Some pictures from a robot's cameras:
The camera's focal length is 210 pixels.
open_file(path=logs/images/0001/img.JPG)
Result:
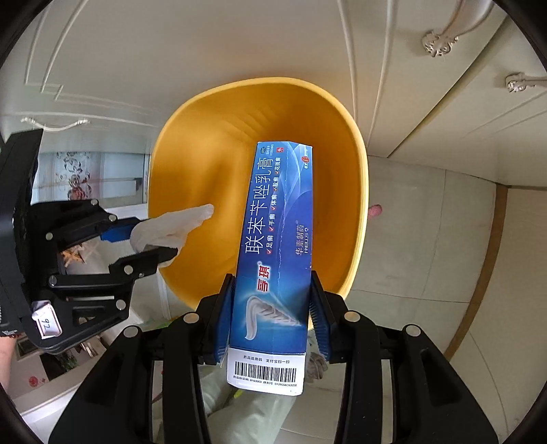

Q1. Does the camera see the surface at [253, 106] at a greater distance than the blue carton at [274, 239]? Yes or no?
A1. Yes

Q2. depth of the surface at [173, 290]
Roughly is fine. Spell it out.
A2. Eighteen centimetres

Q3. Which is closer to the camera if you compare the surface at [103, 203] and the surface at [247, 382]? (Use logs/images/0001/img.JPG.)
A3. The surface at [247, 382]

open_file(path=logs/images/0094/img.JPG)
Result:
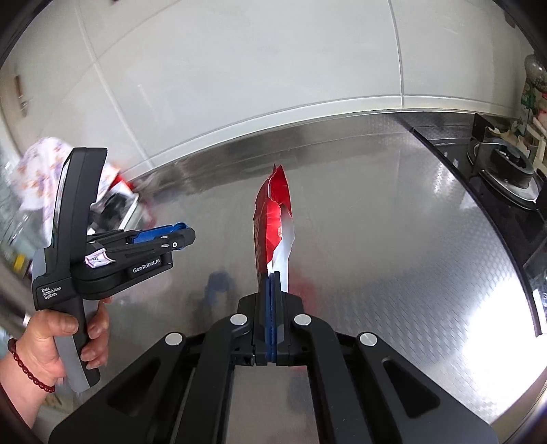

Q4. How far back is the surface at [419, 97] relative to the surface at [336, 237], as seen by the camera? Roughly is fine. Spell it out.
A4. Six centimetres

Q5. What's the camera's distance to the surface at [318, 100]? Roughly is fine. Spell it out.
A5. Thirty-three centimetres

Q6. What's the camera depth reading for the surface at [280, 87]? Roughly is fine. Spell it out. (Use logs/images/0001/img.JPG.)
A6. Fourteen centimetres

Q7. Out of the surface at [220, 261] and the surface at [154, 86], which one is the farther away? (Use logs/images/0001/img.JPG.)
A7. The surface at [220, 261]

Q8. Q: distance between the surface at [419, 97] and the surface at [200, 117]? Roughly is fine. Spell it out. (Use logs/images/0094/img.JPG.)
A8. Forty-five centimetres

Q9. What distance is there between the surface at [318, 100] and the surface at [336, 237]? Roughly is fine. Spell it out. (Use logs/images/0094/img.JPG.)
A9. Twenty-six centimetres

